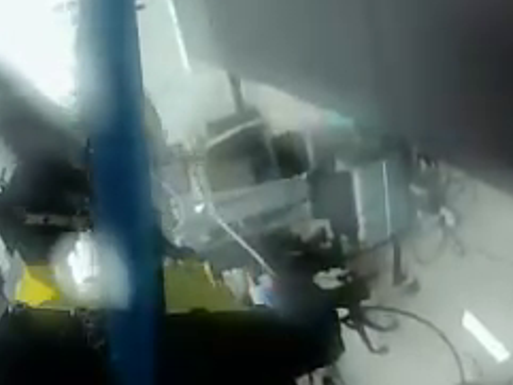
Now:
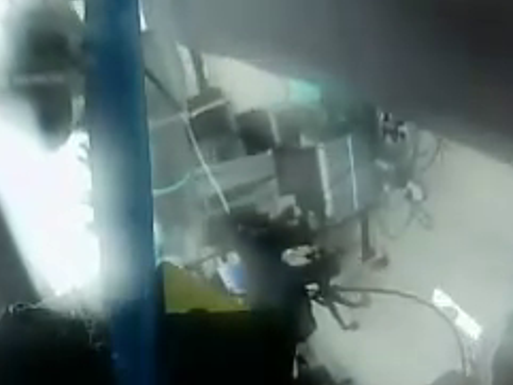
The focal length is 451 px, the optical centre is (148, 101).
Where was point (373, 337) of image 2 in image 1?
[400, 360]
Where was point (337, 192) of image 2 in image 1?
[370, 217]
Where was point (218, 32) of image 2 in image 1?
[256, 60]
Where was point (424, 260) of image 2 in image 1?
[454, 287]
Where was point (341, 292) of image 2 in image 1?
[371, 315]
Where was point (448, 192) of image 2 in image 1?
[480, 219]
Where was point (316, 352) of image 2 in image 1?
[343, 374]
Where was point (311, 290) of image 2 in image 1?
[342, 313]
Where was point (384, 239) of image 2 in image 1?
[415, 264]
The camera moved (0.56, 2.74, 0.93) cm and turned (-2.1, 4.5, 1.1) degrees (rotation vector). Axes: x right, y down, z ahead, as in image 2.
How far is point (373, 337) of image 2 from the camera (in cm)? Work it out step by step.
Same point in image 1: (400, 360)
Lens distortion: too large to triangulate
Estimated depth ~ 233.1 cm
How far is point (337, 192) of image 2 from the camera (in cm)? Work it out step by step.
Same point in image 1: (370, 217)
Lens distortion: too large to triangulate
Estimated depth ~ 190.0 cm
